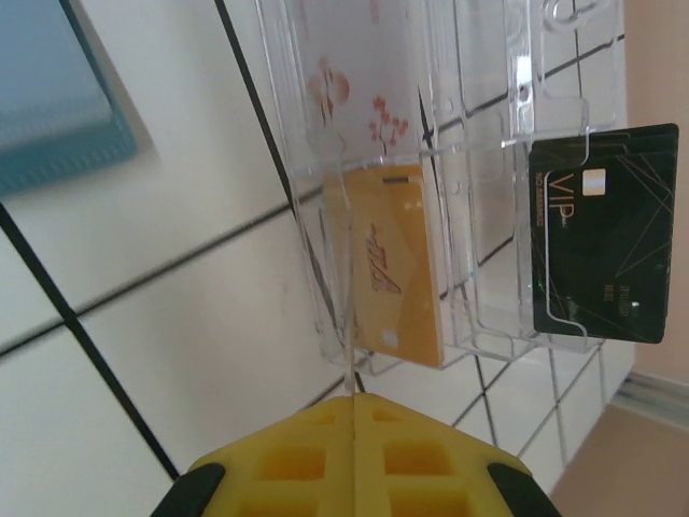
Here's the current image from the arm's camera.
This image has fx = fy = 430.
Is the spot at <315, 309> nearer to the camera than the spot at <454, 476>, or the other way round?
Answer:
spot at <454, 476>
What depth does the camera see the spot at <79, 320> at? Give it in metres. Number only.
Answer:
0.149
camera to the spot at <70, 116> distance pls
Give it in metres. Number only.
Answer:
0.127
From this vantage point, how far off is the spot at <445, 251>? Give it in metres. Number only.
Answer:
0.266
How far would I have to move to get from the spot at <445, 251> to the spot at <315, 309> in a straight line? Give it in metres. Number only.
Answer:
0.098
